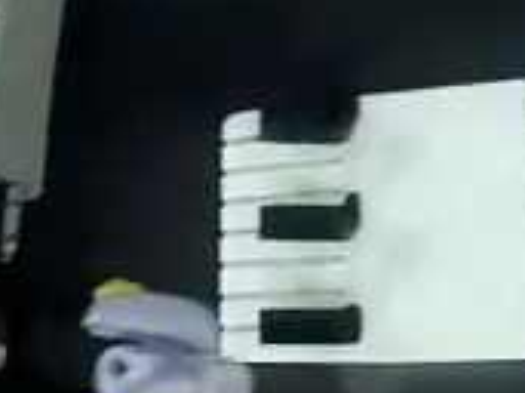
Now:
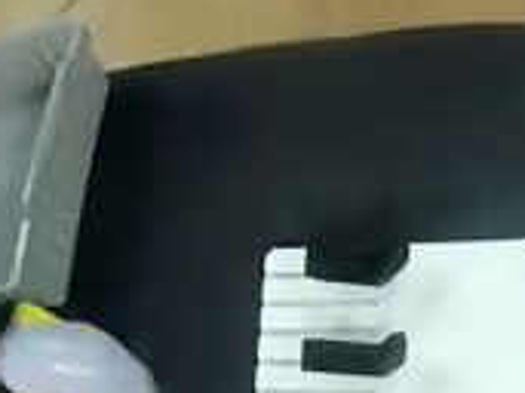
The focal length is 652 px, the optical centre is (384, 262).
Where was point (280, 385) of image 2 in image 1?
[243, 256]
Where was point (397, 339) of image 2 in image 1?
[352, 200]
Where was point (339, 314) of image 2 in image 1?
[302, 177]
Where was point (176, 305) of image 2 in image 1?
[142, 184]
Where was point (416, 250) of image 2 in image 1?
[368, 101]
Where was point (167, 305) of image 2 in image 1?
[134, 185]
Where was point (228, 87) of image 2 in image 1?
out of view
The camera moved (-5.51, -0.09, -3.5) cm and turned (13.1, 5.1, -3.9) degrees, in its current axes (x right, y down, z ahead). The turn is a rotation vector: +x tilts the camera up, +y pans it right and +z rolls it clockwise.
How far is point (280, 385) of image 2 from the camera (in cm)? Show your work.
Match in image 1: (243, 256)
Lens distortion: small
Corrected for the turn = (243, 256) rotated by (-13.1, -5.1, 3.9) degrees = (172, 397)
Shift in x = 172 - 280 = -108 px
Pixels from centre = 172 - 384 = -212 px
Depth = (focal length · move right - pixels from centre · move ahead) / shift = (652 · (-5.51) - (-212) · (-3.5)) / (-108) = (-3592.52 - 742) / (-108) = -4334.52 / (-108) = 40.1 cm
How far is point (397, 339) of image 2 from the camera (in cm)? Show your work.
Match in image 1: (352, 200)
Lens distortion: small
Corrected for the turn = (352, 200) rotated by (-13.1, -5.1, 3.9) degrees = (292, 346)
Shift in x = 292 - 397 = -105 px
Pixels from centre = 292 - 384 = -92 px
Depth = (focal length · move right - pixels from centre · move ahead) / shift = (652 · (-5.51) - (-92) · (-3.5)) / (-105) = (-3592.52 - 322) / (-105) = -3914.52 / (-105) = 37.3 cm
